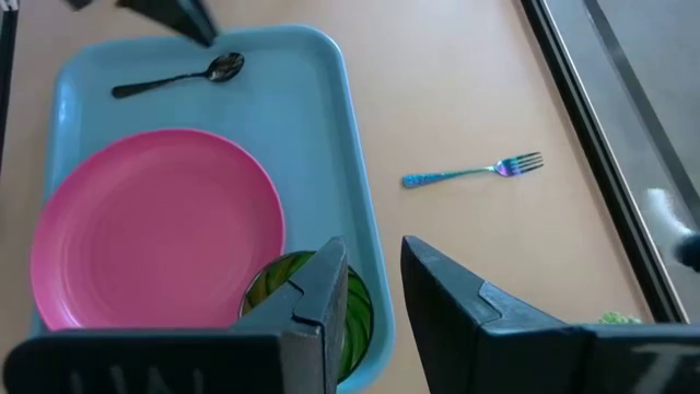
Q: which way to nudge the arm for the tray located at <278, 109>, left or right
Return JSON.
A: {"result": "left"}
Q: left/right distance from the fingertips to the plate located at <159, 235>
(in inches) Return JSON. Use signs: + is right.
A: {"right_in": -8.6}
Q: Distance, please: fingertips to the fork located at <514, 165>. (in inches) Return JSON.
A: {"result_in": 16.3}
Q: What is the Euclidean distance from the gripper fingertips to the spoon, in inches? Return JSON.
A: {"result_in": 17.1}
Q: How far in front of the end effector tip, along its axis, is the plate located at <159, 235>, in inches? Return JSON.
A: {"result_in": 10.0}
